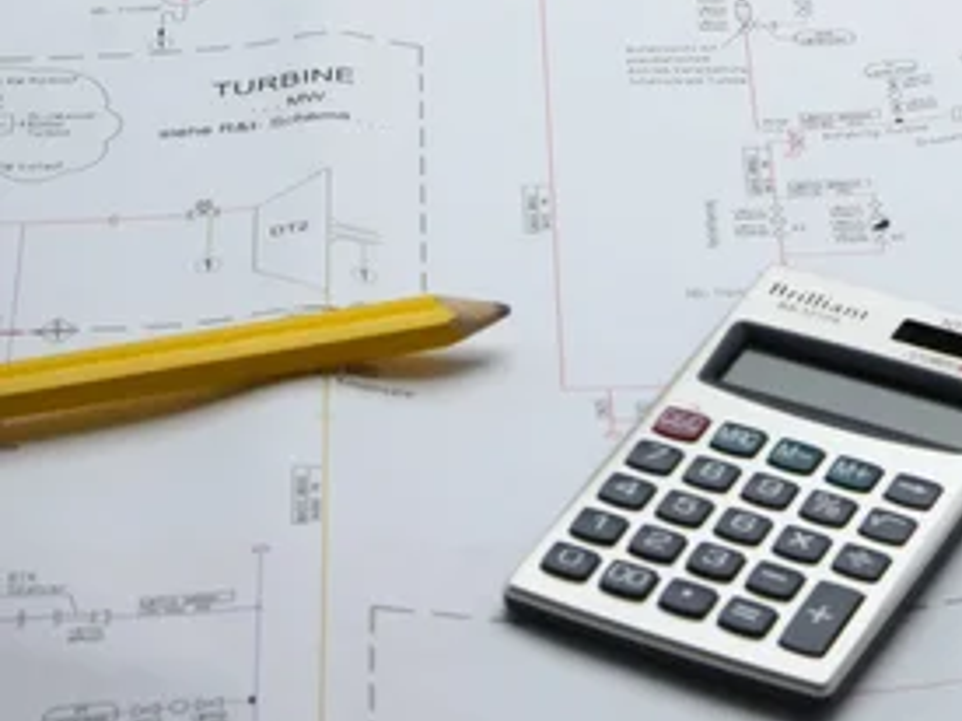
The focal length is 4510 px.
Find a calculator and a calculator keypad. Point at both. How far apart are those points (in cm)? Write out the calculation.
Calculator: pixel (792, 484), depth ≈ 89.0 cm
Calculator keypad: pixel (743, 530), depth ≈ 87.7 cm
Difference across the image ≈ 1.2 cm
Depth difference = 89.0 − 87.7 = 1.3 cm
Straight-line distance = √(difference across the image² + depth difference²) = √(1.2² + 1.3²) = 1.8 cm
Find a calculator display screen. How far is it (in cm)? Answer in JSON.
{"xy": [855, 393], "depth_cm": 91.6}
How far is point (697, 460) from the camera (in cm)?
89.5
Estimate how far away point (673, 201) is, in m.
0.976
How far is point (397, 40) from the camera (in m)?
1.022
